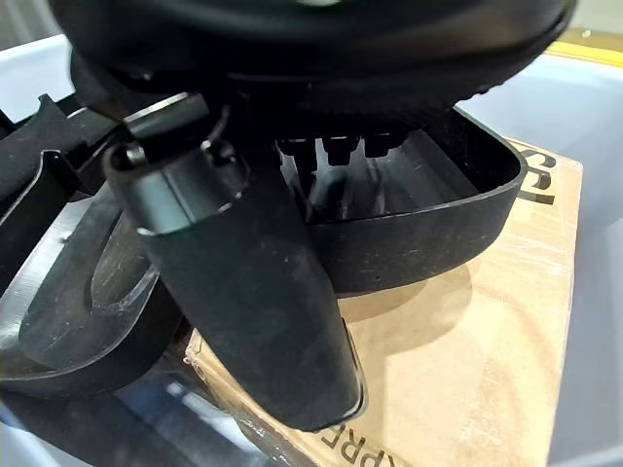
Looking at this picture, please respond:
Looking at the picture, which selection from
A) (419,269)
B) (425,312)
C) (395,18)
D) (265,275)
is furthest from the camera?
(425,312)

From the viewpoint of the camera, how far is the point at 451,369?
12.0cm

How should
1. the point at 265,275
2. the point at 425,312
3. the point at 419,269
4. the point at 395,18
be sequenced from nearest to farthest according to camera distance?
the point at 395,18 < the point at 265,275 < the point at 419,269 < the point at 425,312

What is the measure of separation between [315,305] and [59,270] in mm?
204

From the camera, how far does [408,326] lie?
0.438ft

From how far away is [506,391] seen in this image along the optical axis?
114 millimetres

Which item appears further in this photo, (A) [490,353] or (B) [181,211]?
(A) [490,353]

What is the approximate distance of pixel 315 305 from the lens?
0.076 m

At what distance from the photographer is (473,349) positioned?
125mm

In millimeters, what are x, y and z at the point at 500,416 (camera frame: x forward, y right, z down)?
(109, 70, 65)

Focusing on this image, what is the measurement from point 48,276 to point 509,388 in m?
0.263

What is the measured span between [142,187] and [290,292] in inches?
1.49

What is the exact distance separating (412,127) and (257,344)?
66 mm

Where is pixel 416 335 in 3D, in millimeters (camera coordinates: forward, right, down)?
(131, 47, 42)

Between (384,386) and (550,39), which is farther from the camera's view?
(384,386)

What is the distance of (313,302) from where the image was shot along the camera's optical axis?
76 mm

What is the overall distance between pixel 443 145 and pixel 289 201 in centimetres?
11.7

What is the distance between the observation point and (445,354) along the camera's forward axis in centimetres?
12.4

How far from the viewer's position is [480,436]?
0.105m

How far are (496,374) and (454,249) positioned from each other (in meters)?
0.061

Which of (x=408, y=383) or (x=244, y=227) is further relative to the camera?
(x=408, y=383)

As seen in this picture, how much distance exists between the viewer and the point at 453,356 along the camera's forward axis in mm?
123

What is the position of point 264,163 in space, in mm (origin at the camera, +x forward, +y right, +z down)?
(63, -10, -17)
